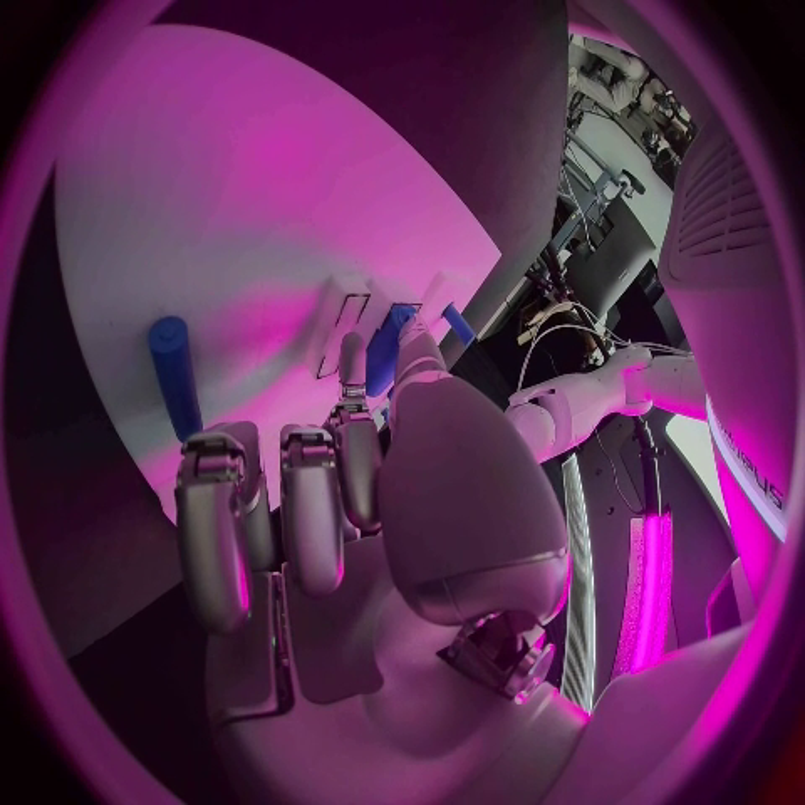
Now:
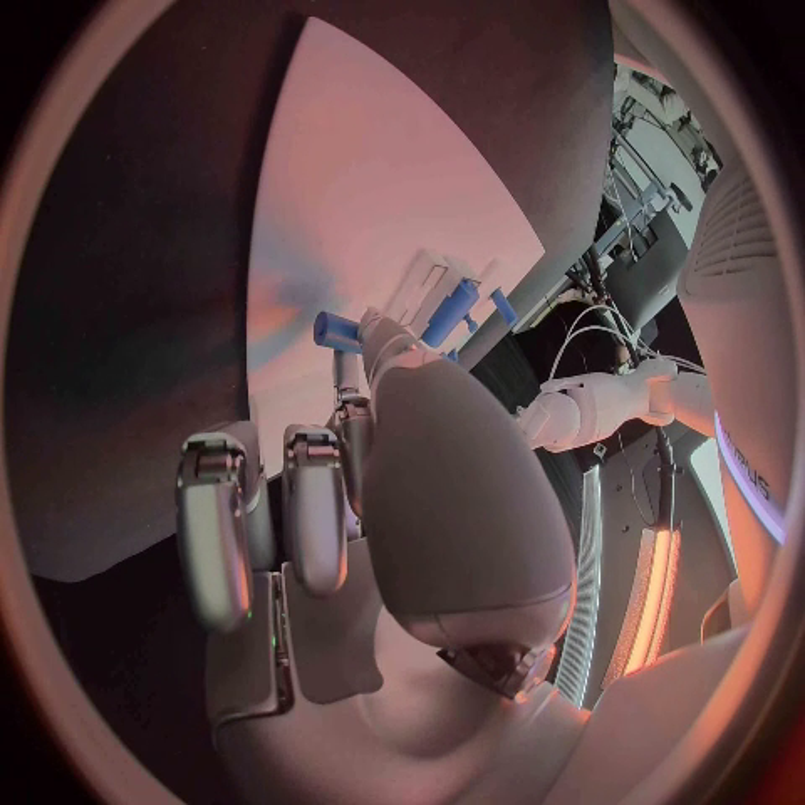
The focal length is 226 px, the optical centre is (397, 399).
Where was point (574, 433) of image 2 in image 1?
[549, 443]
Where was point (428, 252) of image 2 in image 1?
[338, 281]
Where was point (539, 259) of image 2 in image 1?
[495, 263]
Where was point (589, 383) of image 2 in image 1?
[561, 387]
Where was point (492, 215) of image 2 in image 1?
[427, 218]
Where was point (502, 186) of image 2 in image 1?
[435, 179]
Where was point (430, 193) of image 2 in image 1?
[322, 201]
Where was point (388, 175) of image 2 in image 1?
[244, 189]
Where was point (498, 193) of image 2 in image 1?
[432, 188]
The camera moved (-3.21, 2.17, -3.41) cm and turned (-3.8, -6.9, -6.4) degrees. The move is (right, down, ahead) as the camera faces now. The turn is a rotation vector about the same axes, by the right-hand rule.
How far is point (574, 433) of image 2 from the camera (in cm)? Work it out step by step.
In image 1: (549, 443)
Lens distortion: too large to triangulate
Depth ~ 32.2 cm
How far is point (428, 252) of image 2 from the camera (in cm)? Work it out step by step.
In image 1: (338, 281)
Lens distortion: too large to triangulate
Depth ~ 14.3 cm
